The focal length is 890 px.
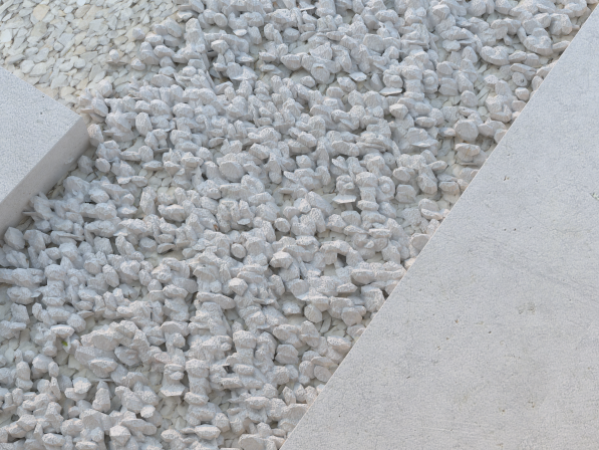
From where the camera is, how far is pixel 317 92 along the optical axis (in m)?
2.24

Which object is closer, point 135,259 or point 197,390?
point 197,390

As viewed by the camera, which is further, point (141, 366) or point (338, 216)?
point (338, 216)

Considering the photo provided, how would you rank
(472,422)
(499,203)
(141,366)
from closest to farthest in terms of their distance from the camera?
(472,422), (141,366), (499,203)

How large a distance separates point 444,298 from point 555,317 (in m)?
0.24

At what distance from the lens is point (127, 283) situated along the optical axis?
6.67 feet

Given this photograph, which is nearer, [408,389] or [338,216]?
[408,389]

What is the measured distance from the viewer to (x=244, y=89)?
2.25 meters

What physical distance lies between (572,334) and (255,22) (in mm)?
1128

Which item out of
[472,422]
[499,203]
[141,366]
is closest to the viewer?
[472,422]

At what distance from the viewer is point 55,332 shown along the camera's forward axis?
1.93 m

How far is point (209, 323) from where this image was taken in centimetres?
195

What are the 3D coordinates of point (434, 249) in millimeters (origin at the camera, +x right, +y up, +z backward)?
(308, -57, -2017)

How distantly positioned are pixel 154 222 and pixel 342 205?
0.45 metres

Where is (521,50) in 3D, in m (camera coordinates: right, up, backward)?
(0.57, 0.45, -2.35)

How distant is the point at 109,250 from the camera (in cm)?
205

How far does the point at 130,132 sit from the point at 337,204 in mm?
544

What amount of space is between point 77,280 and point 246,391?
0.47 m

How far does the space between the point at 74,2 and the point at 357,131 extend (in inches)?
33.2

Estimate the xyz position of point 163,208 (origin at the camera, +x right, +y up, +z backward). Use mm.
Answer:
(-321, 37, -2098)

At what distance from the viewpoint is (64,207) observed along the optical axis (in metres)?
2.08

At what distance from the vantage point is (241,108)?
2.22 metres

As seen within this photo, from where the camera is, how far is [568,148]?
2.15 m
